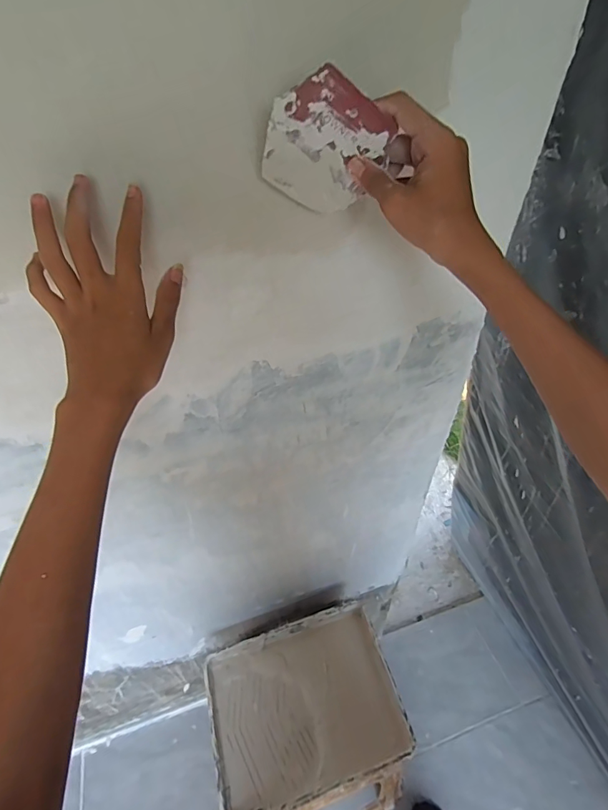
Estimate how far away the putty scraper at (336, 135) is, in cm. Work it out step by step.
Edge pixels: (363, 93), (277, 190)
True size ≈ 10.2 cm
Apparent size = √((363 - 277)² + (190 - 93)²) = 130 px
Focal length ≈ 420 px
Distance = focal length × true size / apparent size = 420 × 10.2 / 130 = 33.0 cm
